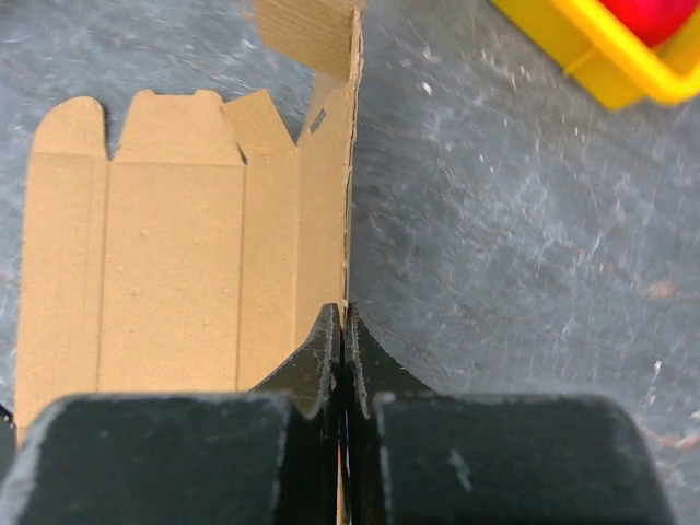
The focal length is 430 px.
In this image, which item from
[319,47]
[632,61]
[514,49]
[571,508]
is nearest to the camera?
[571,508]

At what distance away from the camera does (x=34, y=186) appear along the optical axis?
0.906 ft

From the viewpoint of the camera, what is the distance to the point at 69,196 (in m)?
0.278

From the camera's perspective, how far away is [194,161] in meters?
0.287

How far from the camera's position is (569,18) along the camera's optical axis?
26.2 centimetres

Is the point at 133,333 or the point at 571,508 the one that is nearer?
the point at 571,508

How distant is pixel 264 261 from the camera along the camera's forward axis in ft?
0.936

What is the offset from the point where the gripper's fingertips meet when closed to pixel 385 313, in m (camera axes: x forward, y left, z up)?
(0.147, -0.028, -0.016)

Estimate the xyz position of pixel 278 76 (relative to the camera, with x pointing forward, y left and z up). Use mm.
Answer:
(296, 48, 130)

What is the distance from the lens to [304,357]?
0.099 m

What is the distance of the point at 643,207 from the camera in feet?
1.045

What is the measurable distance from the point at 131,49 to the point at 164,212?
11.4cm

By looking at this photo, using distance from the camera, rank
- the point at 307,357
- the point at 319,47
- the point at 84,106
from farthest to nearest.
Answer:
the point at 84,106
the point at 319,47
the point at 307,357

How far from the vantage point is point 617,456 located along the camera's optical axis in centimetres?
3.1

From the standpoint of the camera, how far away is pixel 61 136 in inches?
10.99

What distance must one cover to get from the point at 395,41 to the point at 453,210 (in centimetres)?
12.9

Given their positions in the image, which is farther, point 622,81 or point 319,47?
point 622,81

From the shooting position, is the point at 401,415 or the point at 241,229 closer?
the point at 401,415

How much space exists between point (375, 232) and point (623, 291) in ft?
0.626

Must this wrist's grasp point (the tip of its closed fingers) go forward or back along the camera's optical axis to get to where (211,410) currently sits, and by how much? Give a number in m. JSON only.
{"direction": "back", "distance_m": 0.116}

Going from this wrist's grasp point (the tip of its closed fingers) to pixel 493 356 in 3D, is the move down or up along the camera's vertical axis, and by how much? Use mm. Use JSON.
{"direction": "down", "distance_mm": 48}

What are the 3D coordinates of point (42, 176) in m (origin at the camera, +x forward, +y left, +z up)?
(0.277, 0.200, 0.057)

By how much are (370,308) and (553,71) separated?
8.81 inches

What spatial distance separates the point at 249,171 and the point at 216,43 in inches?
3.67

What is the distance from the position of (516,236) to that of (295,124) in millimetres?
176

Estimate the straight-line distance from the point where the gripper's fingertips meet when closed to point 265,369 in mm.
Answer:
152

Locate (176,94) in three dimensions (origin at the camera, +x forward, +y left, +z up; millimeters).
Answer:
(289, 117, 115)
